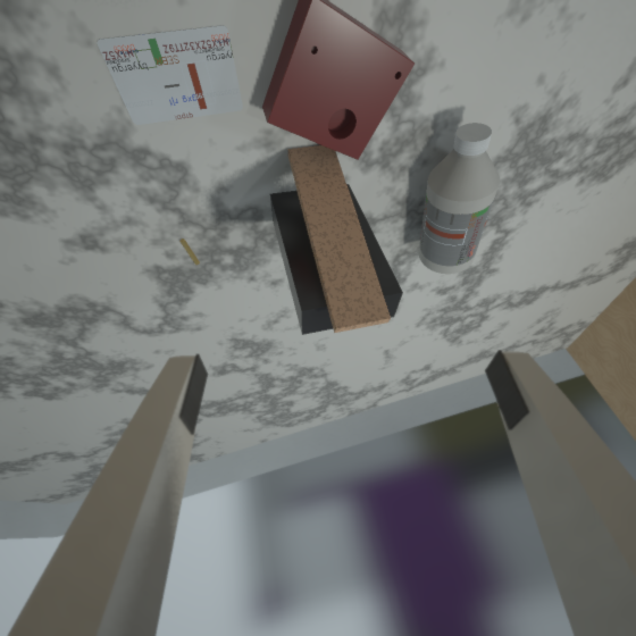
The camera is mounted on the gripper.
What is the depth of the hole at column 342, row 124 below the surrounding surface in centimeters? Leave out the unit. 1.6
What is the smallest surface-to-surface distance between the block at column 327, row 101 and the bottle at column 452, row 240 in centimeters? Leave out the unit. 7.4
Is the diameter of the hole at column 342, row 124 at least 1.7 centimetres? yes
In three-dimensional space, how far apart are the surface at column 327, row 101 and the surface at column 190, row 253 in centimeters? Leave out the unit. 21.1
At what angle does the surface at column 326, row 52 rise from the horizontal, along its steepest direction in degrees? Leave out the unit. 0
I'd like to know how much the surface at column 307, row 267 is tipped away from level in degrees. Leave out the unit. 90
